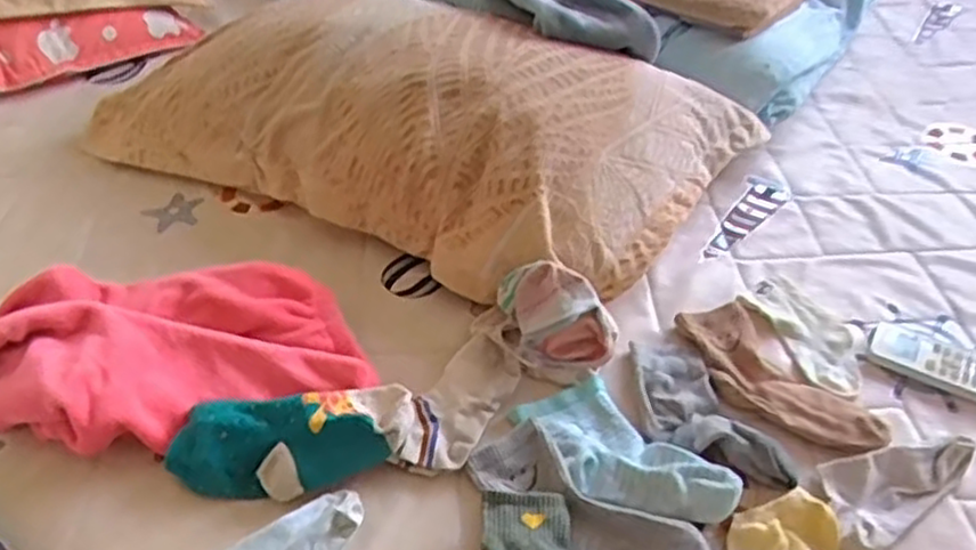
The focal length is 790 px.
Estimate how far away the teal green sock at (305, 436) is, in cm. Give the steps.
Edges: (165, 455), (407, 433)
True size ≈ 20.6 cm
Size in pixels = √((407 − 165)² + (455 − 433)²) = 243 px
Depth = focal length × true size / size in pixels = 790 × 20.6 / 243 = 67.0 cm
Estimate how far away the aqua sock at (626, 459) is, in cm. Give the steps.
Edges: (540, 399), (717, 523)
True size ≈ 18.3 cm
Size in pixels = √((717 − 540)² + (523 − 399)²) = 216 px
Depth = focal length × true size / size in pixels = 790 × 18.3 / 216 = 66.9 cm
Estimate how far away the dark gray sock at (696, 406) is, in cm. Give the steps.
Edges: (637, 342), (773, 488)
True size ≈ 18.0 cm
Size in pixels = √((773 − 637)² + (488 − 342)²) = 200 px
Depth = focal length × true size / size in pixels = 790 × 18.0 / 200 = 71.1 cm
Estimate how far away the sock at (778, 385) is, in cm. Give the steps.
Edges: (689, 313), (853, 454)
True size ≈ 20.3 cm
Size in pixels = √((853 − 689)² + (454 − 313)²) = 216 px
Depth = focal length × true size / size in pixels = 790 × 20.3 / 216 = 74.2 cm
